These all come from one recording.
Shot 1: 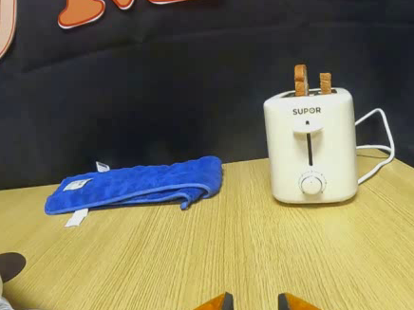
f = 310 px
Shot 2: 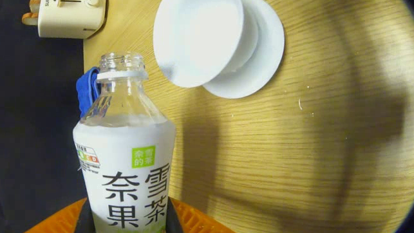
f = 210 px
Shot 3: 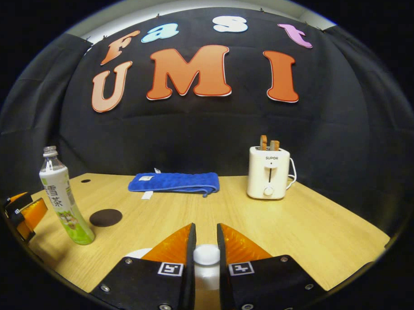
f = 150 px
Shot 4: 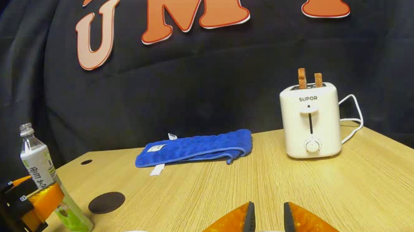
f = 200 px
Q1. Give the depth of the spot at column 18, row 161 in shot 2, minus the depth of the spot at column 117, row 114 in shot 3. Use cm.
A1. -29.5

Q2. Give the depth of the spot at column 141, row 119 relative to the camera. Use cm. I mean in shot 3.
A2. 64.1

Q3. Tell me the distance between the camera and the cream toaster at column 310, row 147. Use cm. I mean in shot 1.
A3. 41.5

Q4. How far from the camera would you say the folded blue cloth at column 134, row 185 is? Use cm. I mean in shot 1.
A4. 57.7

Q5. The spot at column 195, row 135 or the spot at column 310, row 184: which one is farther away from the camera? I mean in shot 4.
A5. spot at column 195, row 135

